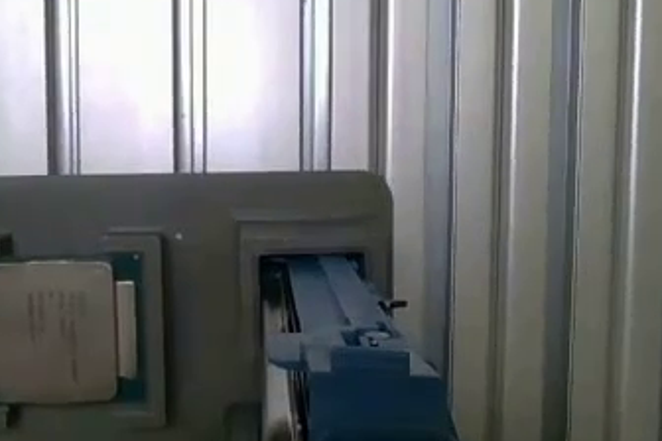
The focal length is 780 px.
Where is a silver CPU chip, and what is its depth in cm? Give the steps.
Location: (46, 308)
Endpoints: (53, 260), (53, 404)
Apparent size = 404 - 260 = 144 px
Physical size ≈ 4.3 cm
Distance = focal length × physical size / apparent size = 780 × 4.3 / 144 = 23.3 cm
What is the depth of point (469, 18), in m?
0.244
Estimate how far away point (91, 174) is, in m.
0.235
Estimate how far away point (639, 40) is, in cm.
24.7
